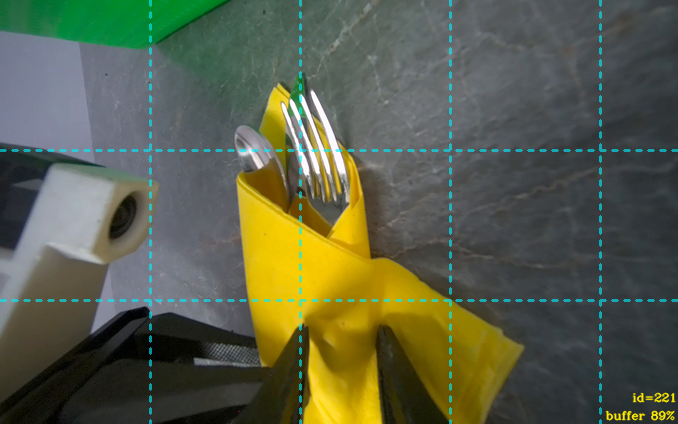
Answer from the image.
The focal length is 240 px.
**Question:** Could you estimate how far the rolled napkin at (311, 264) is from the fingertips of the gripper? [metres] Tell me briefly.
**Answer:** 0.031 meters.

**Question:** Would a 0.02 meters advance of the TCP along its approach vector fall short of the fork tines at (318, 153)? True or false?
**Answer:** True.

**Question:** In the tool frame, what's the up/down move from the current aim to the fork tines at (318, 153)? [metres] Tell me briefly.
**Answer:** Nudge it 0.059 meters up.

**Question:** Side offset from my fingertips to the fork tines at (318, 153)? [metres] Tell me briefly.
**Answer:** 0.009 meters to the left.

